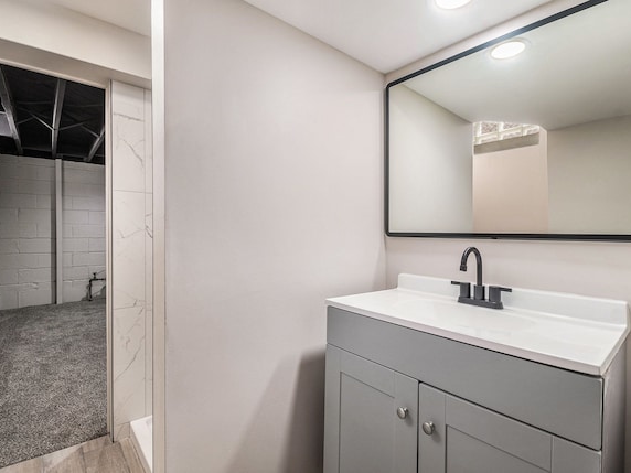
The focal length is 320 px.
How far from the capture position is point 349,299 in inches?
59.3

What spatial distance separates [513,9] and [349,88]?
765mm

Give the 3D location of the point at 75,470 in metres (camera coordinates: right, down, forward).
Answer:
(-1.25, 1.21, 1.65)

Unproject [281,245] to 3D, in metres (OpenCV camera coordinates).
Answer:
(-0.16, 0.04, 1.48)

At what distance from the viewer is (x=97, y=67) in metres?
1.71

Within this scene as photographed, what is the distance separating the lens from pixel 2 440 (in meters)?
1.84

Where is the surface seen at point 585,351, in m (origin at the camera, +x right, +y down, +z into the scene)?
(0.72, 0.31, 0.88)

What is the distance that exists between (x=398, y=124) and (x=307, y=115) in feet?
1.94

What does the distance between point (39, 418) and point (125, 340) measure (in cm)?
83

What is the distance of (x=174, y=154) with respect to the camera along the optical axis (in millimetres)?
1169

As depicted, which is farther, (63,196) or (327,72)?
(63,196)

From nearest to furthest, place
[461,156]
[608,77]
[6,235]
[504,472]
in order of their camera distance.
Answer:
1. [504,472]
2. [608,77]
3. [461,156]
4. [6,235]

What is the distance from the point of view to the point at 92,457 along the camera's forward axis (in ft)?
5.76

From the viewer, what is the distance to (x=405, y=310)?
4.55ft

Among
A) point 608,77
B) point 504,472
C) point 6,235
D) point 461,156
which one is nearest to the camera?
point 504,472

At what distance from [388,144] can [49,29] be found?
182cm

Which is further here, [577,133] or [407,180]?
[407,180]

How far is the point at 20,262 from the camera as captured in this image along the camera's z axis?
15.8 ft

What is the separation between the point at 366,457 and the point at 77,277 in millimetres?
5777

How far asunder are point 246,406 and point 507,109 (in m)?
1.72

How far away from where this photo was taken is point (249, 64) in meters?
1.37

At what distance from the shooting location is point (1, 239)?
15.3 ft

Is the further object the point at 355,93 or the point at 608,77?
the point at 355,93
